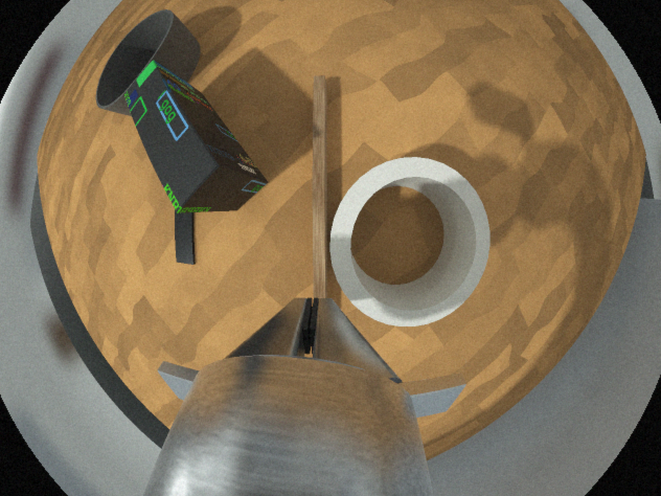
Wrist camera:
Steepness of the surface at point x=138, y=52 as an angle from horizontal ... 86°
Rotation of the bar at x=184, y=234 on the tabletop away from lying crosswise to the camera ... 86°
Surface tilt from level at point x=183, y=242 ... 0°
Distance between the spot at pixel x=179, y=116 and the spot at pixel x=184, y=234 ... 115 mm
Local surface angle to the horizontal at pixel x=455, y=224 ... 90°
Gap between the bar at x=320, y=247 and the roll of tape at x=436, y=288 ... 6 mm
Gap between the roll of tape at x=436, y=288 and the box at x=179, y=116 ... 59 mm
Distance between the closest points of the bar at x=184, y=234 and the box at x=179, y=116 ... 24 mm
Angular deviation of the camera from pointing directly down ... 10°
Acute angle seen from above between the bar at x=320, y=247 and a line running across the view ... 90°
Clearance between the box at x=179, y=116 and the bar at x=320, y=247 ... 36 mm
